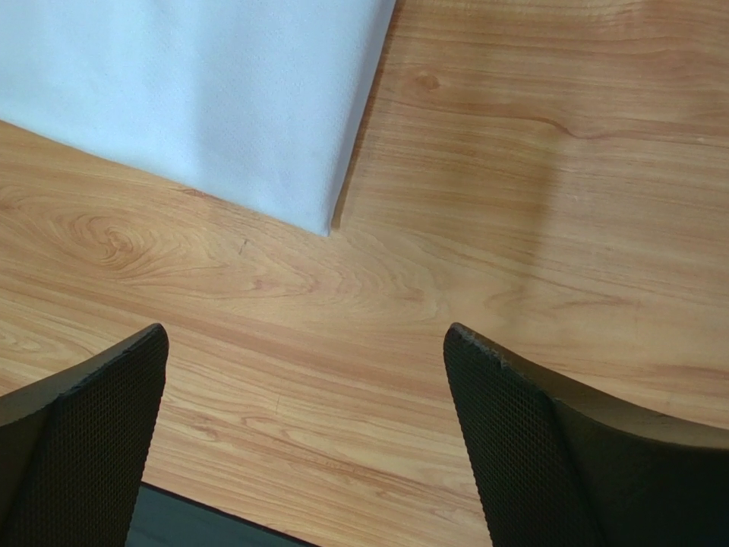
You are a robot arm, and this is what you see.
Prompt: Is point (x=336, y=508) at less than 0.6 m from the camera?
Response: Yes

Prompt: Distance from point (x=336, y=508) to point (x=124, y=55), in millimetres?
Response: Around 257 mm

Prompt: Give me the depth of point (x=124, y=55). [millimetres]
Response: Around 202 mm

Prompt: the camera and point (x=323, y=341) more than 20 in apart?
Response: No

